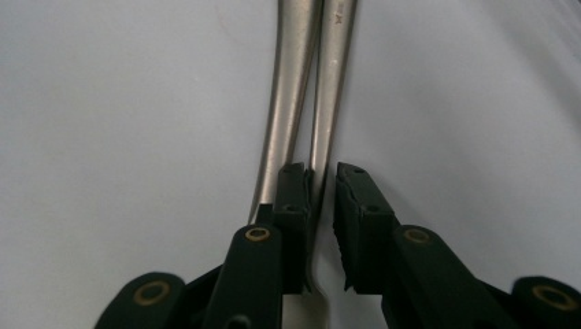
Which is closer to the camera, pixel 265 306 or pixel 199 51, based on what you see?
pixel 265 306

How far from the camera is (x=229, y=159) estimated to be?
112mm

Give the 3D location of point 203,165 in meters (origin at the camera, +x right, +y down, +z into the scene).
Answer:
(-0.033, 0.000, 0.113)

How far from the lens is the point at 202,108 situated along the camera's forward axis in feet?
0.372

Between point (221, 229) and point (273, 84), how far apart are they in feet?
0.190

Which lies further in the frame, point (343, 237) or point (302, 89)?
point (302, 89)

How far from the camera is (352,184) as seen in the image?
8.1 centimetres

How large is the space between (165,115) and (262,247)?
0.244 feet

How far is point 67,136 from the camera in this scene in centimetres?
11.6

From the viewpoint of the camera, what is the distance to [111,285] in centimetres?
11.3

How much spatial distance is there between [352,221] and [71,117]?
114 mm

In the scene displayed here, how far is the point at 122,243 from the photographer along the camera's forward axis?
4.45 inches

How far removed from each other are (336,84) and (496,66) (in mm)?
59

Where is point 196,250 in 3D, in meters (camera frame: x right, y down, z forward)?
(-0.035, 0.032, 0.112)

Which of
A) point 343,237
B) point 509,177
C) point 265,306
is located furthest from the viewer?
point 509,177

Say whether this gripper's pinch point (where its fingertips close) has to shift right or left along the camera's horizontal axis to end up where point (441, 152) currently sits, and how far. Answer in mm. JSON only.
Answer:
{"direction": "right", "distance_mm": 47}

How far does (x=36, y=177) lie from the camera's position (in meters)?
0.116

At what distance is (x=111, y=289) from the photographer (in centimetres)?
11.3

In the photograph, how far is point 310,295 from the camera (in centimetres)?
9.4

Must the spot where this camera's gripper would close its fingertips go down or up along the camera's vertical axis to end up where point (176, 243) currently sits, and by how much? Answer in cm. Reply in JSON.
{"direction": "down", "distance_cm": 2.3}

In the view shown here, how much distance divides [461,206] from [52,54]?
16.7 centimetres

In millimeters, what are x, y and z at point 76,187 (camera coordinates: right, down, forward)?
(-83, 9, 115)

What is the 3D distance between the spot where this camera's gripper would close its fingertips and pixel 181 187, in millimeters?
50

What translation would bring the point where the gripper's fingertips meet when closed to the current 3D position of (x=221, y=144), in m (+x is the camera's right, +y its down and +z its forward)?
(-0.035, -0.014, 0.000)

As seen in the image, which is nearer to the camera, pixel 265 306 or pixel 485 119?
pixel 265 306

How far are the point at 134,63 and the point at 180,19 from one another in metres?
0.024

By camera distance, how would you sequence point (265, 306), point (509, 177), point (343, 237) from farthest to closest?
point (509, 177) → point (343, 237) → point (265, 306)
